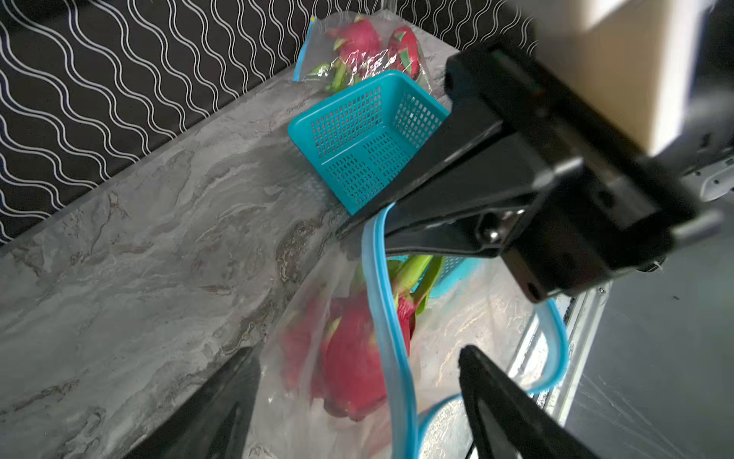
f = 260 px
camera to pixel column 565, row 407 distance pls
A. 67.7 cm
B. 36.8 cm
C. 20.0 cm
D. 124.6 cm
B
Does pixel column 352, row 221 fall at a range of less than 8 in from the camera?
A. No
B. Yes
B
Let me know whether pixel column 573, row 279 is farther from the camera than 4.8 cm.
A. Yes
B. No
A
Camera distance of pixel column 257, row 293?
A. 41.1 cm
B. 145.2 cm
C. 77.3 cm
A
